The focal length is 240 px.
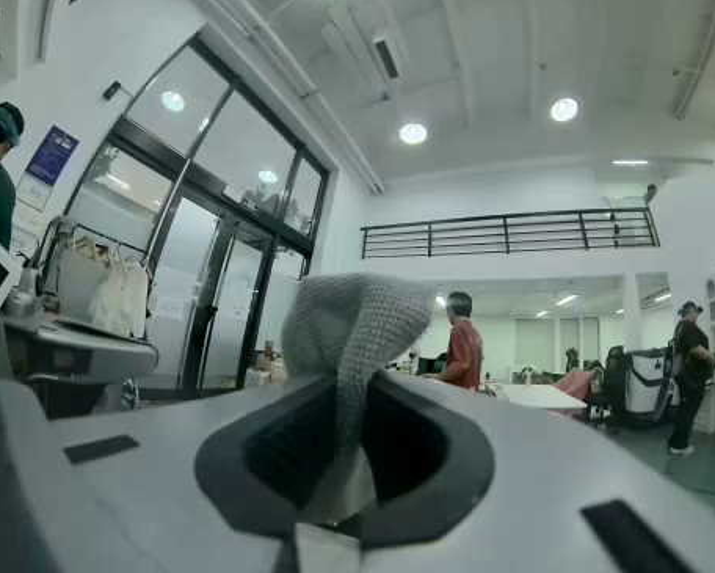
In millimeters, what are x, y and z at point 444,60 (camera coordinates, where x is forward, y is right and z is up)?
(2609, 1418, 3478)

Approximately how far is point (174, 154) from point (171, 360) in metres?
2.334

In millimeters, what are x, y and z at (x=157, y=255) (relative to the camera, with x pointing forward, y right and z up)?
(2079, -2153, 274)

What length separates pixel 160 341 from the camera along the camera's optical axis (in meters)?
2.131

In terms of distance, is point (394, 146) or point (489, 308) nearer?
point (394, 146)

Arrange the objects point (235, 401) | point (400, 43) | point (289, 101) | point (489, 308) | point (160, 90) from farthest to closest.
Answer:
point (489, 308), point (289, 101), point (400, 43), point (160, 90), point (235, 401)

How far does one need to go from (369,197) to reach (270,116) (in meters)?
2.978

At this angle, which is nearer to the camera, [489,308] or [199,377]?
[199,377]

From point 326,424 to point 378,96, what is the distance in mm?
4716

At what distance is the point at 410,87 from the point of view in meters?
3.170

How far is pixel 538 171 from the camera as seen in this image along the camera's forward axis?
3.664 metres

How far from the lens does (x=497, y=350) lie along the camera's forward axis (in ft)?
16.682

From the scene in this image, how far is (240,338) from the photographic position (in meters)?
3.059

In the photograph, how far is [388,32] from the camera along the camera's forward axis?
2.097 m

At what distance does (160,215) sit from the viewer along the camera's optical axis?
6.789 feet

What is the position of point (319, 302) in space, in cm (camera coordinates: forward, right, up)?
(11.9, -1.9, -0.8)

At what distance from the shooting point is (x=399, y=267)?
465.3cm

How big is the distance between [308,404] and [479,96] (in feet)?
16.219

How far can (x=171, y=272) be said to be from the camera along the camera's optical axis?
7.338 feet

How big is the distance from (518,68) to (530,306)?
4.572 metres

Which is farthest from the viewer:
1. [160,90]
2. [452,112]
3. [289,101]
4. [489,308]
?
[489,308]

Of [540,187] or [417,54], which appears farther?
[540,187]

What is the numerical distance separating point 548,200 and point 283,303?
5.054 metres
